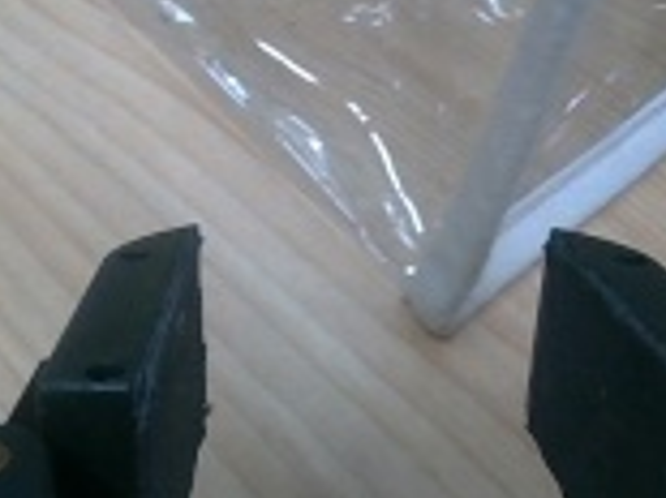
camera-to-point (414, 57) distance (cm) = 19
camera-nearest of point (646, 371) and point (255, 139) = point (646, 371)
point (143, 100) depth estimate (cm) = 18
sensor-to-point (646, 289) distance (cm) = 9
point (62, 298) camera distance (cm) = 15
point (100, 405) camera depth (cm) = 7
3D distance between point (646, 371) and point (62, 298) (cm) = 10
